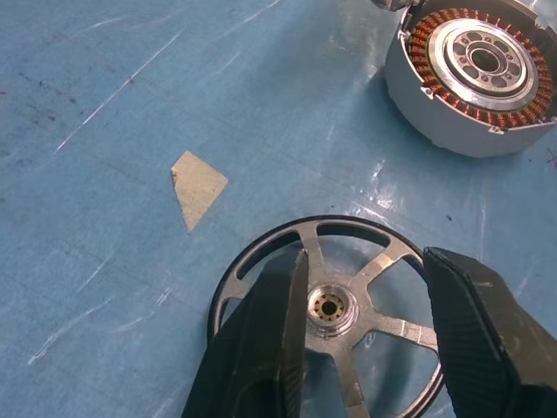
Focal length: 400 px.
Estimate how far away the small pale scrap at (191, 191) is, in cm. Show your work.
Physical span ≈ 2.1 cm
Edges: (172, 177), (210, 206)
Span in pixels = sqrt((210 - 172)^2 + (206 - 177)^2) = 48 px
Distance from the camera = focal length * physical span / span in pixels = 400 * 2.1 / 48 = 17.5 cm
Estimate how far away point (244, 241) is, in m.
0.165
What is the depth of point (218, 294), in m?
0.141
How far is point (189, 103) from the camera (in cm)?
18.7
